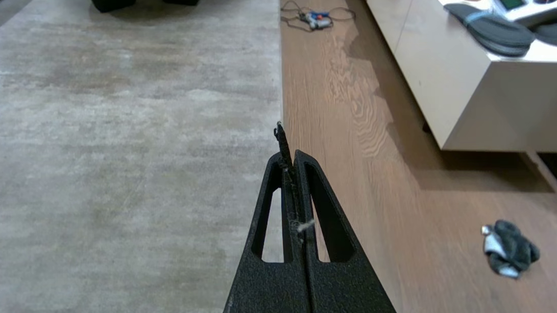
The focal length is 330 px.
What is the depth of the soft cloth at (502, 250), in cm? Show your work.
Physical size ≈ 11.3 cm
Edge pixels: (489, 263), (521, 232)
Size in pixels = √((521 − 489)² + (263 − 232)²) = 45 px
Distance = focal length × physical size ÷ size in pixels = 330 × 11.3 ÷ 45 = 82.9 cm
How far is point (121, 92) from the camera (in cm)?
132.0
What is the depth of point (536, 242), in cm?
91.7
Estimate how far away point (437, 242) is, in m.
0.91
